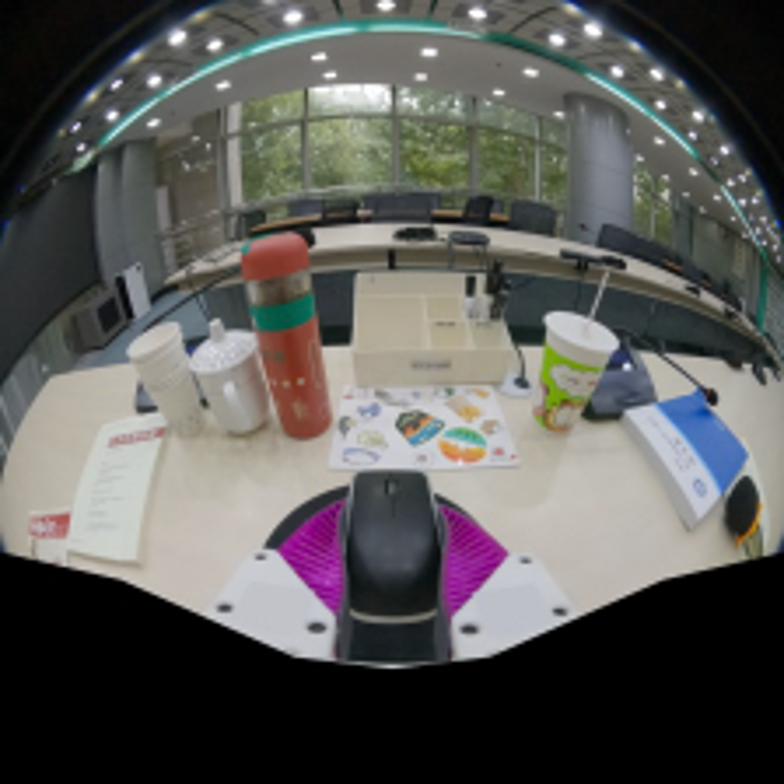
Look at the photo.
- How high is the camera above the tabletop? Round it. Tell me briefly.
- It's 10 in up.
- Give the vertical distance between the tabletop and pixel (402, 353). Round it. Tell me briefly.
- It's 2 in up.
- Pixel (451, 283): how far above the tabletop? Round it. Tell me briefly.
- It's 4 in up.
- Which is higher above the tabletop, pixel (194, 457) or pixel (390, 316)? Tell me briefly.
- Pixel (390, 316) is higher.
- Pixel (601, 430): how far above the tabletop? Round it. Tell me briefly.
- Its height is 0 in.
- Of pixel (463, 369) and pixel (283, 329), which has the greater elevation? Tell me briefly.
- It's pixel (283, 329).
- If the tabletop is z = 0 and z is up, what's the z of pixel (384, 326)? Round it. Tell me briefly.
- It's 3 in up.
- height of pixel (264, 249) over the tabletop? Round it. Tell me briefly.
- Its height is 8 in.
